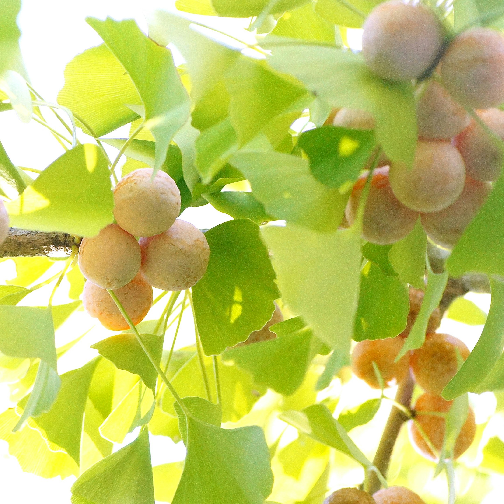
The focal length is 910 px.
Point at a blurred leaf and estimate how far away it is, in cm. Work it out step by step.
Location: (353, 90)
Edge pixels: (267, 41), (417, 134)
Size in the image = sqrt((417 - 267)^2 + (134 - 41)^2) = 176 px
Real size: about 5.3 cm
Depth = focal length * real size / size in the image = 910 * 5.3 / 176 = 27.4 cm
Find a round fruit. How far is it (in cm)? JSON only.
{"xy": [481, 68], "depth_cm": 28.0}
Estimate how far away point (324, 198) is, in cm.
29.3
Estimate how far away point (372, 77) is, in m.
0.280
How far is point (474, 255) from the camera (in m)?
0.294
